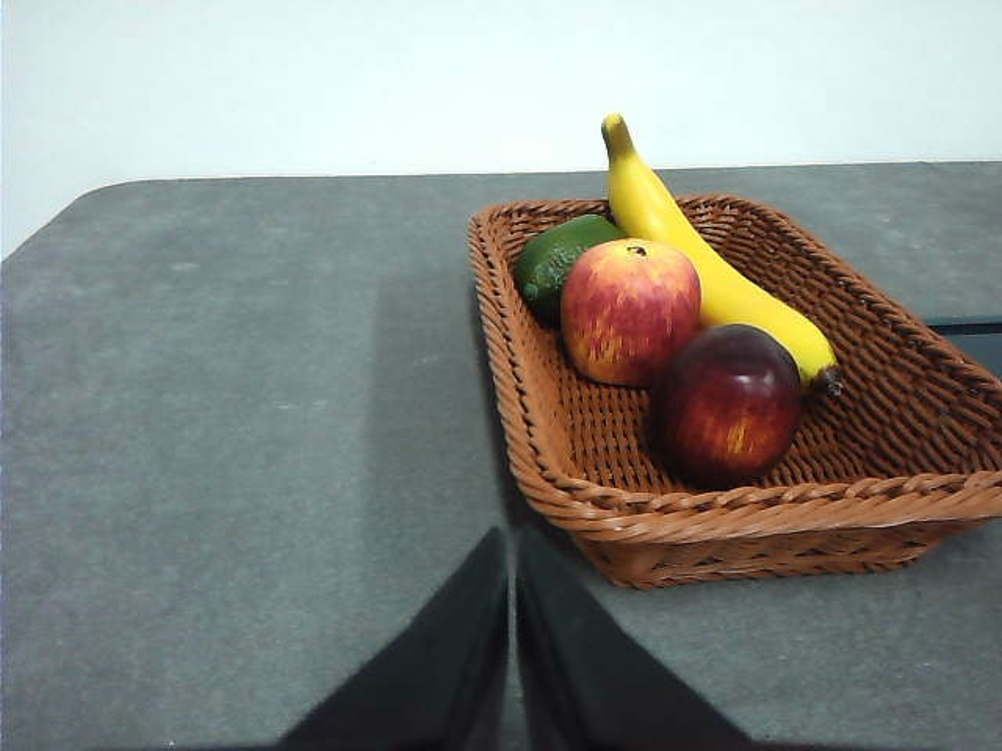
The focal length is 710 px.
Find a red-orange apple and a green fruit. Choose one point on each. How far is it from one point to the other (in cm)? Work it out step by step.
Red-orange apple: at (631, 290), depth: about 33.1 cm
Green fruit: at (548, 257), depth: about 39.8 cm
Gap across the image: about 4.4 cm
Depth gap = 39.8 - 33.1 = 6.7 cm
Total distance = sqrt(gap across the image^2 + depth gap^2) = sqrt(4.4^2 + 6.7^2) = 8.0 cm
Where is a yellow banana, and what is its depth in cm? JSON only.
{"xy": [642, 202], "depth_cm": 41.4}
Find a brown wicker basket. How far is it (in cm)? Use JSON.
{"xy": [893, 465], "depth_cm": 30.5}
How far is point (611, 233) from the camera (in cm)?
41.3
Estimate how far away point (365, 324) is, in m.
0.443
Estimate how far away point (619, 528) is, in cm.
21.5
